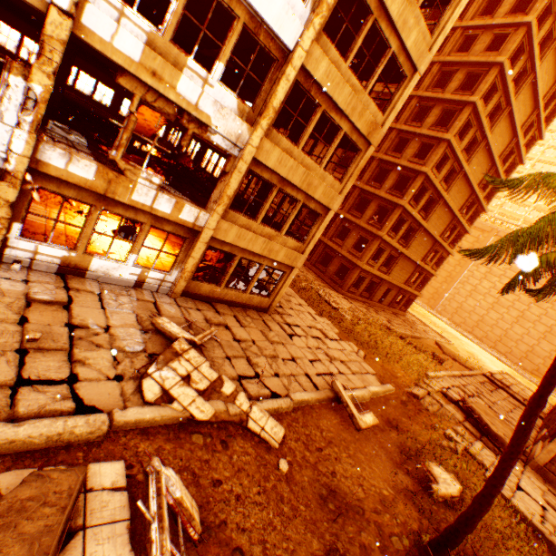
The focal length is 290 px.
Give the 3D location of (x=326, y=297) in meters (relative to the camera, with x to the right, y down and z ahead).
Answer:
(3.81, 1.56, 22.65)

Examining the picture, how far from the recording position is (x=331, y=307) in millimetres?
21107

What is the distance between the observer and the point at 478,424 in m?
13.4

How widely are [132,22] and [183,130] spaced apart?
71.7 feet

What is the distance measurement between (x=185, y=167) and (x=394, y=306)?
89.3 ft

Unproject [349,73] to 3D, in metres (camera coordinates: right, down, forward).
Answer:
(2.42, -6.94, 9.85)

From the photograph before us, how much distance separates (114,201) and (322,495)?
29.8ft

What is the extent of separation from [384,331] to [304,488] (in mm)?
15365

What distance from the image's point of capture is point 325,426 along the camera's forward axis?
8.85 metres

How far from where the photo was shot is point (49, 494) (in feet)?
11.4

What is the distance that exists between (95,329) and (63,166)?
405 cm

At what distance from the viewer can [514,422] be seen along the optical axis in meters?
18.1

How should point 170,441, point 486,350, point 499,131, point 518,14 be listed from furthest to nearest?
point 486,350
point 499,131
point 518,14
point 170,441

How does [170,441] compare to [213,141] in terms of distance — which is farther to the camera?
[213,141]

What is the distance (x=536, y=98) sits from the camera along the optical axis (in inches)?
1069

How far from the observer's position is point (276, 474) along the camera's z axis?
20.9 ft

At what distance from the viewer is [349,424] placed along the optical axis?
31.7 feet

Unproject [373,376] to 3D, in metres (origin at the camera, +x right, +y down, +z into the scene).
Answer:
(4.66, 4.84, 14.23)

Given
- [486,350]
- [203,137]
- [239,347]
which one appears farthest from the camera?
[486,350]

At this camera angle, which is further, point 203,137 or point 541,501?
point 541,501

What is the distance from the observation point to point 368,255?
2637cm

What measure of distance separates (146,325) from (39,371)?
292 centimetres

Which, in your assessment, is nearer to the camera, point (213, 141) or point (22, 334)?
point (22, 334)
